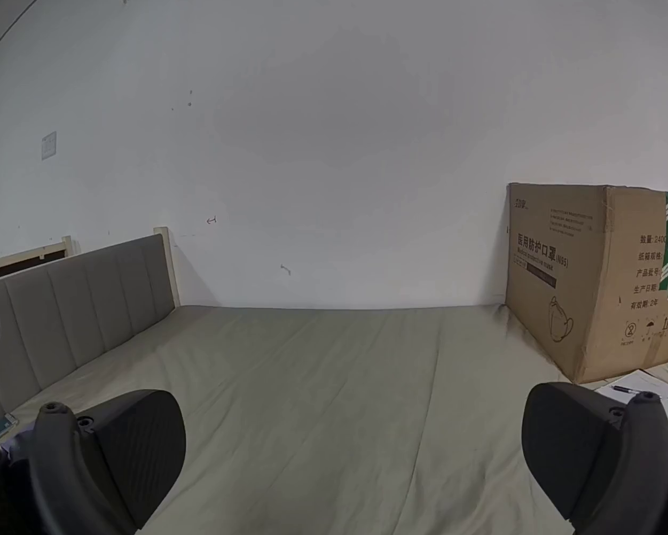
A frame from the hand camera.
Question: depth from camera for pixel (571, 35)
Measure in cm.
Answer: approx. 76.8 centimeters

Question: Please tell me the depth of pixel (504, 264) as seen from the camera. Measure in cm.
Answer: approx. 110.8 centimeters

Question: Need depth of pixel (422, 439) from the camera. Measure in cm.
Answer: approx. 52.5 centimeters

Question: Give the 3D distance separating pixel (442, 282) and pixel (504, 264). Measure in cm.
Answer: approx. 26.9 centimeters

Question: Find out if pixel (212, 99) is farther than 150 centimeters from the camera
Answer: no

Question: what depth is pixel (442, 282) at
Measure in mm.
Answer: approx. 1172 millimeters

